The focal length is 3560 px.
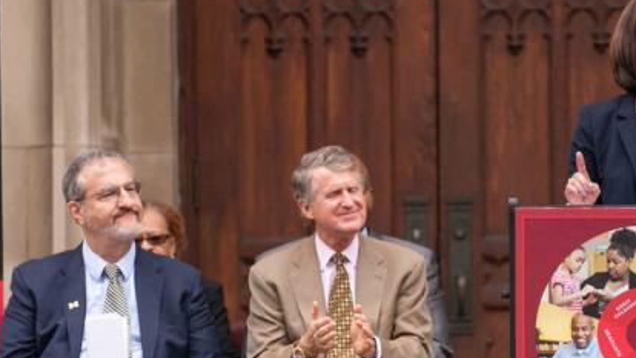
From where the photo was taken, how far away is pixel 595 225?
9.22 metres

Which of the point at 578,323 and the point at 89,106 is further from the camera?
the point at 89,106

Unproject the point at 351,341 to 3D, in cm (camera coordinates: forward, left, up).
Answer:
(1132, -10, -52)

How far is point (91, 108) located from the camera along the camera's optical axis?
1484cm

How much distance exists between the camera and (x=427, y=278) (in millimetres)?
12058

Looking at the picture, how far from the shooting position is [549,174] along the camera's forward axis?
15.6 m

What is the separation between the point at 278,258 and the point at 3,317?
98cm

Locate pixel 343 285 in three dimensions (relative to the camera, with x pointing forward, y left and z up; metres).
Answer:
(11.57, -0.08, -0.34)

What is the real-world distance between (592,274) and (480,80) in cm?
641

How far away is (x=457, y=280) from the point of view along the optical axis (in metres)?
15.6

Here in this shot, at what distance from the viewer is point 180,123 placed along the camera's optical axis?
623 inches

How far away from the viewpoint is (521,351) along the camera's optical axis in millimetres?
9194

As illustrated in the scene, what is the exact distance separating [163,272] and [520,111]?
155 inches

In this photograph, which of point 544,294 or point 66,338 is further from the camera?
point 66,338

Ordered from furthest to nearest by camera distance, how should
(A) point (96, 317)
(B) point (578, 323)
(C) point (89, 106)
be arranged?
(C) point (89, 106)
(A) point (96, 317)
(B) point (578, 323)

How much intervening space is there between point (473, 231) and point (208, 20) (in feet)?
5.02

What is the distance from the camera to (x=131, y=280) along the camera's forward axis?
11.9 metres

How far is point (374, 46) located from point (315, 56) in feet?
0.86

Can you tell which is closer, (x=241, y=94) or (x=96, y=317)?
(x=96, y=317)

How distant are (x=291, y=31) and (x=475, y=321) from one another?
153cm

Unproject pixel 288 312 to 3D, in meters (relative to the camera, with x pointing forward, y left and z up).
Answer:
(11.53, 0.10, -0.43)

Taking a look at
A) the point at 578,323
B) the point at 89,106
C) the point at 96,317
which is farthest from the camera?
the point at 89,106

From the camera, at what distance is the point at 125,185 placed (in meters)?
11.9
